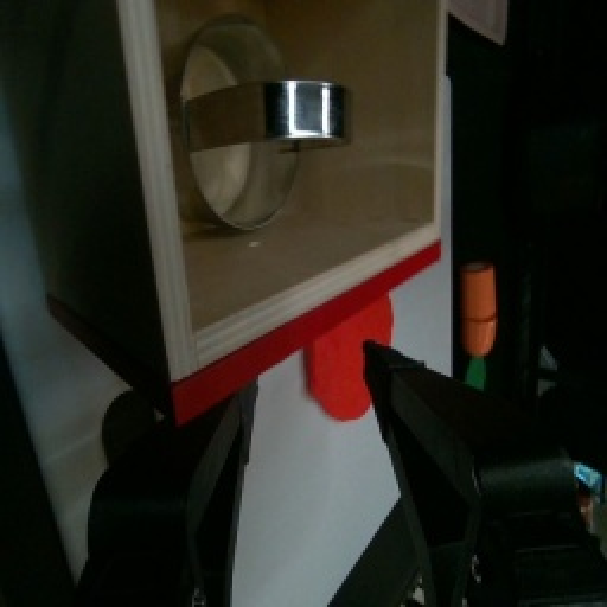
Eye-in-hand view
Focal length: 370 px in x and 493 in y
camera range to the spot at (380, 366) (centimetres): 12.7
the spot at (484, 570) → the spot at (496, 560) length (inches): 0.2
